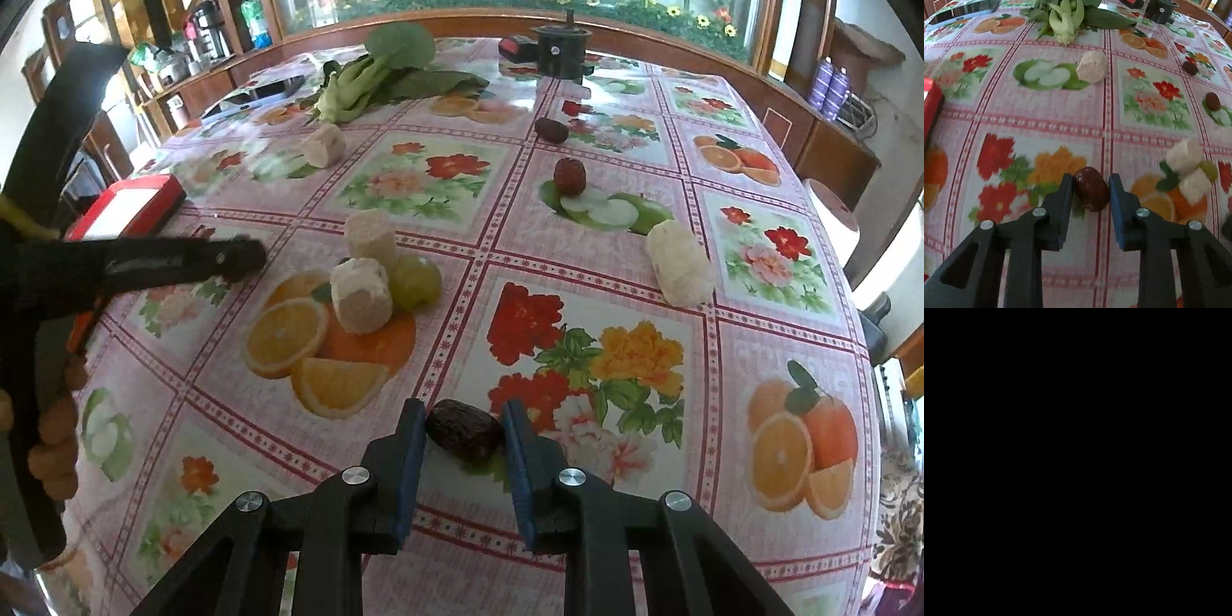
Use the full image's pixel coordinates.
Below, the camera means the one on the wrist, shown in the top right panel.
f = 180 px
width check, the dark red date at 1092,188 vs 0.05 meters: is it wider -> No.
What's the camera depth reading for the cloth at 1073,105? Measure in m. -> 0.163 meters.
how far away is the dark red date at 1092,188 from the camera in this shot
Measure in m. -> 0.111 meters.
